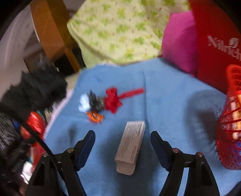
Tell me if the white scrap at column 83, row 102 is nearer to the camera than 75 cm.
yes
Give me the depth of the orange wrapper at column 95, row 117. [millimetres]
The orange wrapper at column 95, row 117 sits about 304 mm away.
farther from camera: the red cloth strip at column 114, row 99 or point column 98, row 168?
the red cloth strip at column 114, row 99
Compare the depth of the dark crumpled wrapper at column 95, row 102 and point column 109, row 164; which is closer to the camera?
The nearer one is point column 109, row 164.
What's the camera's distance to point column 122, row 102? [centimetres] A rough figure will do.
32 cm from the camera.
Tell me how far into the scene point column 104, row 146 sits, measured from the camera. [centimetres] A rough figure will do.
Close to 22 cm.
